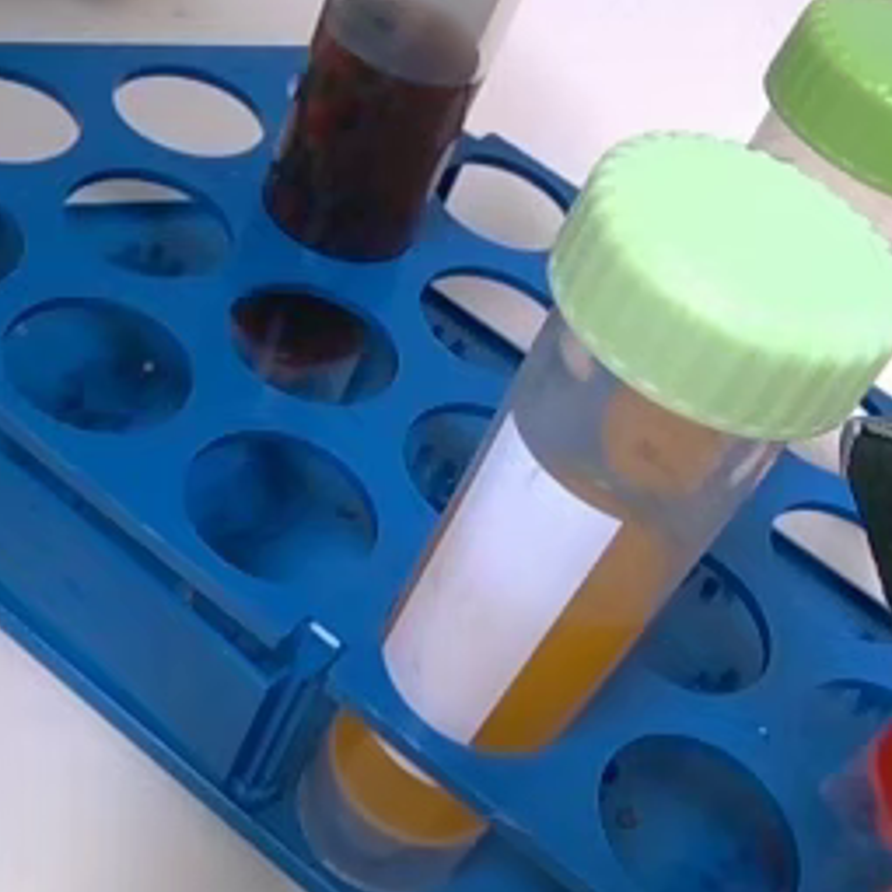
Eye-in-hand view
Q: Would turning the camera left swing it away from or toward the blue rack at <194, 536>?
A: toward
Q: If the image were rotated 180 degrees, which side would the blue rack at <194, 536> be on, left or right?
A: right
